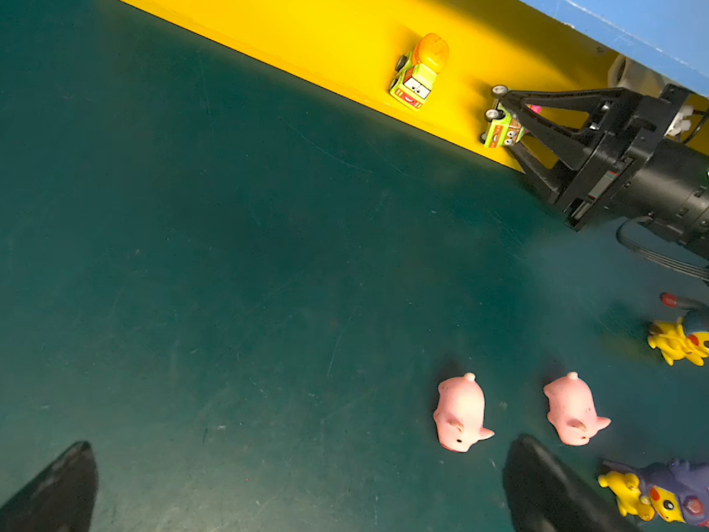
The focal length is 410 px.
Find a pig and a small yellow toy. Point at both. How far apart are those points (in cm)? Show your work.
Pig: pixel (573, 416), depth ≈ 30.2 cm
Small yellow toy: pixel (634, 502), depth ≈ 29.9 cm
Gap in the image plane ≈ 7.2 cm
Depth gap = 30.2 - 29.9 = 0.3 cm
Straight-line distance = √(gap in the image plane² + depth gap²) = √(7.2² + 0.3²) = 7.2 cm
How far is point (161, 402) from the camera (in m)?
0.25
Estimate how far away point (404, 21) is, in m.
0.36
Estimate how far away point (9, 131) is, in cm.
26.4
